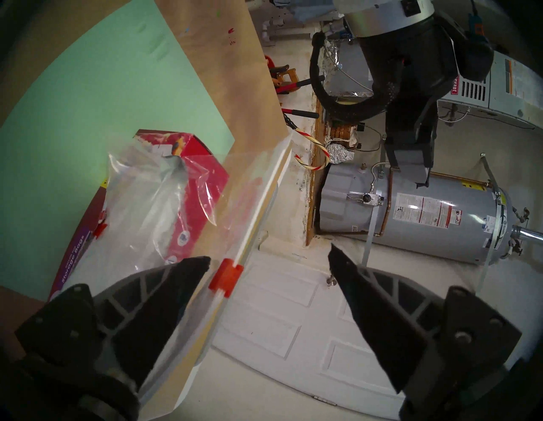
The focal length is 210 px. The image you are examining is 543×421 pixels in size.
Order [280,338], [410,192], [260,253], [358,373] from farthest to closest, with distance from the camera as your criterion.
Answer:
[260,253] > [410,192] > [280,338] > [358,373]

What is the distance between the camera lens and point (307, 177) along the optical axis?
143.8cm

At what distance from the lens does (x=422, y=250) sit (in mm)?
1456

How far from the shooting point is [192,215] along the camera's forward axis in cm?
16.9

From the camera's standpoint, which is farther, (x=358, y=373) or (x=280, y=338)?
(x=280, y=338)

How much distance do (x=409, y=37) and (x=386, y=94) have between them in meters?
0.052

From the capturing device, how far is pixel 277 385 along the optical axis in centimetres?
81.6

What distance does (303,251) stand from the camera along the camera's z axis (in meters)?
1.689

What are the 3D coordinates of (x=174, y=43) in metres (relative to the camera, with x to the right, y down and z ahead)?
(-0.098, -0.168, 0.187)

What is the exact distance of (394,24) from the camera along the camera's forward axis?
115 mm

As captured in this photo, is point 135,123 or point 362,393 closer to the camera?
point 135,123

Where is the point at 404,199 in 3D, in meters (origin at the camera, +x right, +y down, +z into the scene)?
(0.940, -0.039, 1.356)

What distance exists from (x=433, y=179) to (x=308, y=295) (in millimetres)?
1214

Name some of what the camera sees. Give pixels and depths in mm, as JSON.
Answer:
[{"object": "ziplock bag", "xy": [153, 205], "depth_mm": 137}, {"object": "red box", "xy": [194, 165], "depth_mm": 157}]

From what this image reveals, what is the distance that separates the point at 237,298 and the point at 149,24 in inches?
54.25

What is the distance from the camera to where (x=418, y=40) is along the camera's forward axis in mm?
121

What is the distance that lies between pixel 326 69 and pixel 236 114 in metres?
1.260

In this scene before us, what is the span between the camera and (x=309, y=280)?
4.709 feet
